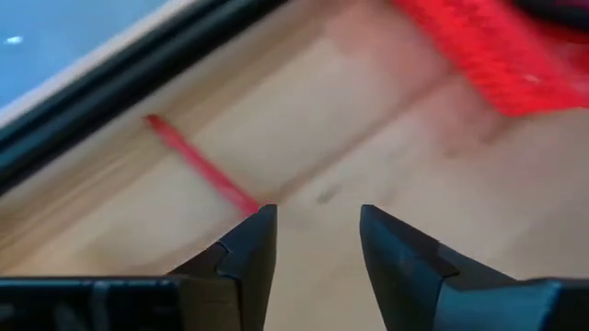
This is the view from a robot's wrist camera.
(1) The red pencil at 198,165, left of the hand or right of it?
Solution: left
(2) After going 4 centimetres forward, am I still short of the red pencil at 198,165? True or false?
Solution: true
